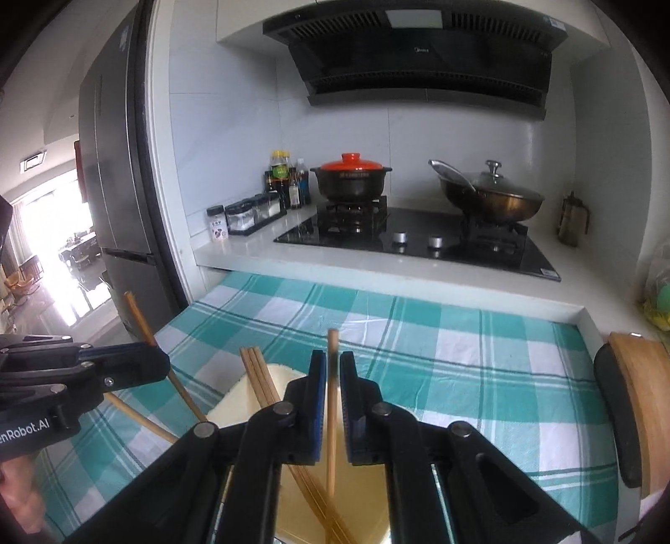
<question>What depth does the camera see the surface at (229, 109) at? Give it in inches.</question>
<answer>26.9 in</answer>
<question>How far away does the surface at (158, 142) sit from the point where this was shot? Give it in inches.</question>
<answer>19.3 in</answer>
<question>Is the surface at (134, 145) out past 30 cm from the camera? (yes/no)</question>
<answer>yes</answer>
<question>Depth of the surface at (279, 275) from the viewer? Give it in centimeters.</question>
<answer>61.0 cm</answer>
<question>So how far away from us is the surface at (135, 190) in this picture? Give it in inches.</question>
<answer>24.2 in</answer>
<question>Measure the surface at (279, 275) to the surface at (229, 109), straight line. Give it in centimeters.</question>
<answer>64.5 cm</answer>
